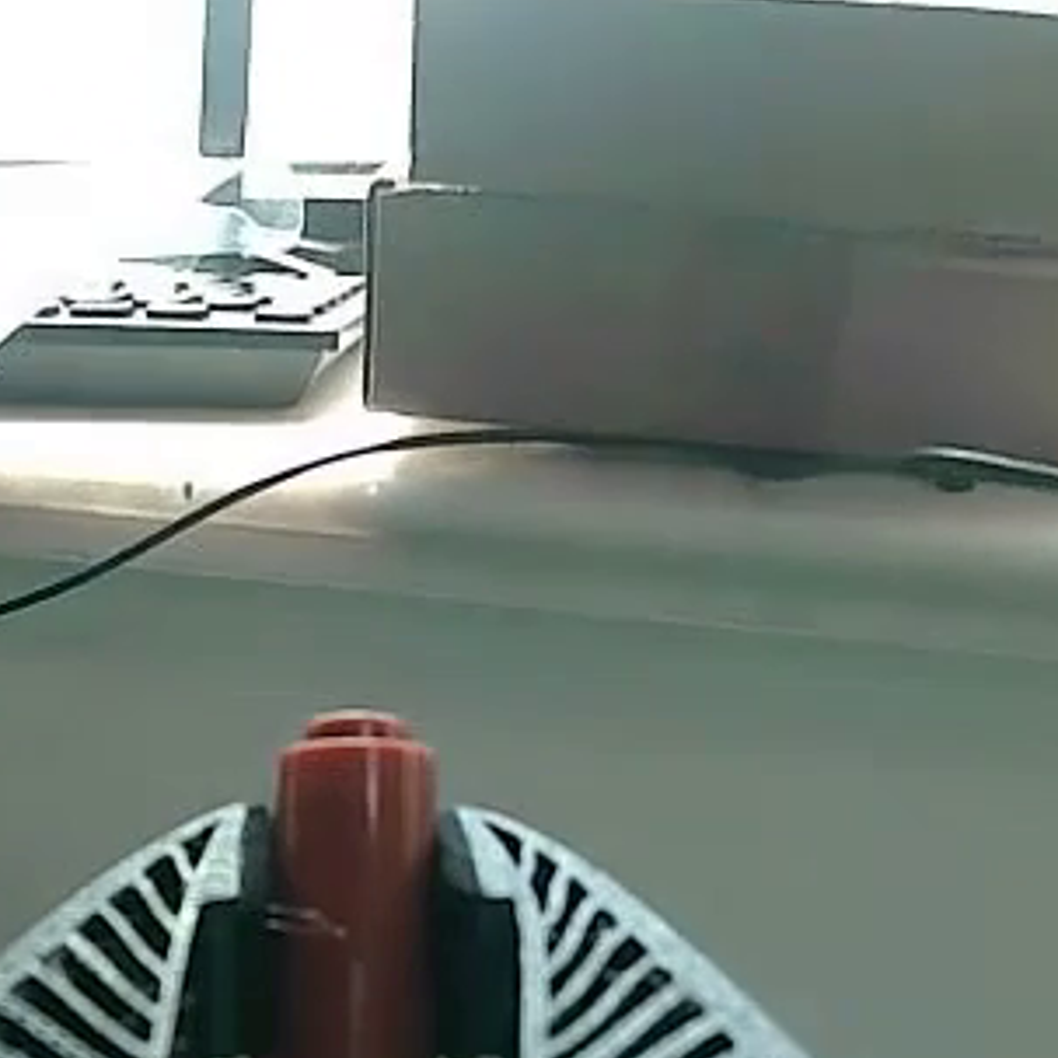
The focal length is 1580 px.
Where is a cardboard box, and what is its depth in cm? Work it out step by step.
Pixel: (577, 312)
Edges: (801, 450), (812, 226)
Size in pixels = sqrt((812 - 801)^2 + (450 - 226)^2) = 224 px
Physical size: about 4.8 cm
Depth = focal length * physical size / size in pixels = 1580 * 4.8 / 224 = 33.9 cm
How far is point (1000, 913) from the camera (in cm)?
35.2
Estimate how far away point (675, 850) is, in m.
0.367
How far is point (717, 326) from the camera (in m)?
0.343
